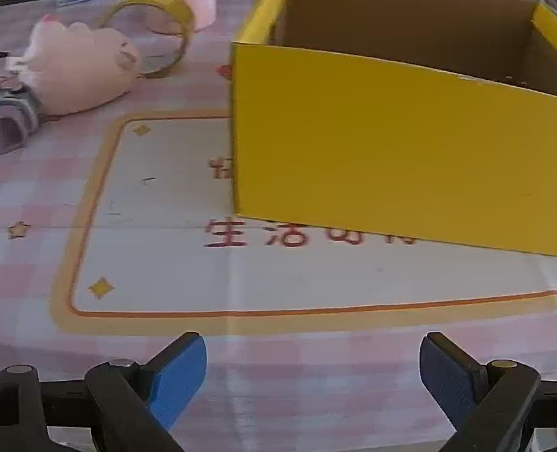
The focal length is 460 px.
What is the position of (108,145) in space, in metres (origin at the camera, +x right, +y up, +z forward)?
(-0.135, 0.064, 0.348)

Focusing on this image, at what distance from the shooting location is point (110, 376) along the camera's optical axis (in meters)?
0.087

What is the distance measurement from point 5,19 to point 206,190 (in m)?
0.532

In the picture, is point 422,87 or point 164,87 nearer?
point 422,87

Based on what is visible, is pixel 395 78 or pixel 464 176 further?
pixel 464 176

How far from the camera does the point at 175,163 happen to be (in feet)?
1.094

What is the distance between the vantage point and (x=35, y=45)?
0.320m

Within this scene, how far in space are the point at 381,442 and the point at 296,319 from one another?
106 millimetres

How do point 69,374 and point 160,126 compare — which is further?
point 160,126

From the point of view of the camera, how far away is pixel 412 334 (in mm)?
242

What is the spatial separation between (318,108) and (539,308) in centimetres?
18.2

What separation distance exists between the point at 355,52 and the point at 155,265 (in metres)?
0.280

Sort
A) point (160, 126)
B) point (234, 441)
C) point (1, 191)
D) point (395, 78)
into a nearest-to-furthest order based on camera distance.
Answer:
1. point (395, 78)
2. point (234, 441)
3. point (1, 191)
4. point (160, 126)

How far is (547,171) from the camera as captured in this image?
236mm

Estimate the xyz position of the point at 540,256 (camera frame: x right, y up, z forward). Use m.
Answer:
(0.179, -0.021, 0.284)

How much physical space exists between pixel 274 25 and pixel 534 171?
0.658 feet

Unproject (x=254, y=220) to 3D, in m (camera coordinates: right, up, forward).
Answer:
(-0.015, 0.004, 0.296)

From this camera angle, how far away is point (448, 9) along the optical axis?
1.215 ft

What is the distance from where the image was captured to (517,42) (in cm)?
37.7

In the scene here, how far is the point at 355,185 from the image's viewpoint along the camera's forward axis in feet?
0.875

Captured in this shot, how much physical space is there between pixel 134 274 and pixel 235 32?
14.14 inches

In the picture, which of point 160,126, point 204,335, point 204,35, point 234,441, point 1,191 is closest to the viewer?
point 204,335

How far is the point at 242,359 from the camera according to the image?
0.228 metres
